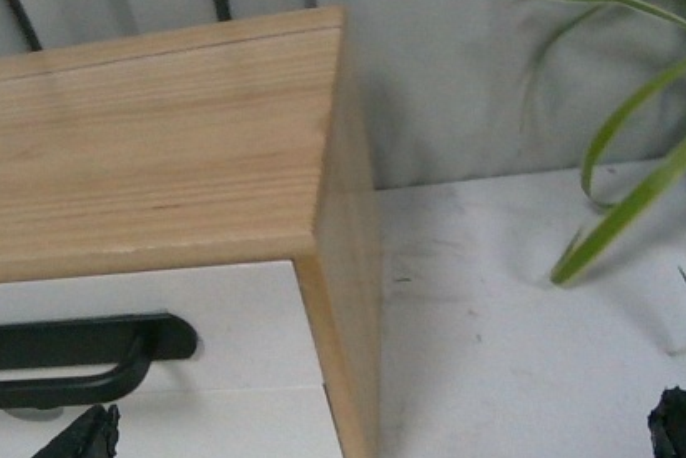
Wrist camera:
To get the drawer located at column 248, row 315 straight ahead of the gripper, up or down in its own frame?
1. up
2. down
2. down
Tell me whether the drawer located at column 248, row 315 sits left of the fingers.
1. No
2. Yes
2. Yes
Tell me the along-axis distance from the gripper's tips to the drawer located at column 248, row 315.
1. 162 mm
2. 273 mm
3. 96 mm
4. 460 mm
1. 162 mm
